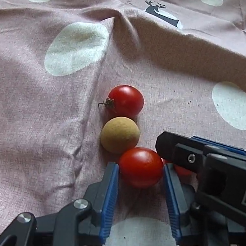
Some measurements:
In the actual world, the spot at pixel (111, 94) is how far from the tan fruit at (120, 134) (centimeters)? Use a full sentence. Going straight from the spot at pixel (111, 94) to the tan fruit at (120, 134) covers 3.4 cm.
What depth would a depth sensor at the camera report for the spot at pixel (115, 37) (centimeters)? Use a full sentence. Along the camera's viewing axis, the spot at pixel (115, 37) is 18.3 cm out.
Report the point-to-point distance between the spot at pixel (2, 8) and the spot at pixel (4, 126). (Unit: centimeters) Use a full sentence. The actual distance between the spot at pixel (2, 8) and the spot at pixel (4, 126) is close to 20.2 cm.
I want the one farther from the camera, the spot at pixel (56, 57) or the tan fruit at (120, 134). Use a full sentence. Between the spot at pixel (56, 57) and the tan fruit at (120, 134), the more distant from the lens is the spot at pixel (56, 57).
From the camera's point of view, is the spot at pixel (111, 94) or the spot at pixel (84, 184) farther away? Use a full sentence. Checking the spot at pixel (84, 184) against the spot at pixel (111, 94), the farther from the camera turns out to be the spot at pixel (111, 94).
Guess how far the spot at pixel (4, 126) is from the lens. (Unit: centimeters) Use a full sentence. The range from the camera to the spot at pixel (4, 126) is 13.1 cm.
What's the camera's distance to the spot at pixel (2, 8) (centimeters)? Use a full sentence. The spot at pixel (2, 8) is at a depth of 20.1 cm.
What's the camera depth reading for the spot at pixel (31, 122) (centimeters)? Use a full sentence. Along the camera's viewing axis, the spot at pixel (31, 122) is 12.6 cm out.
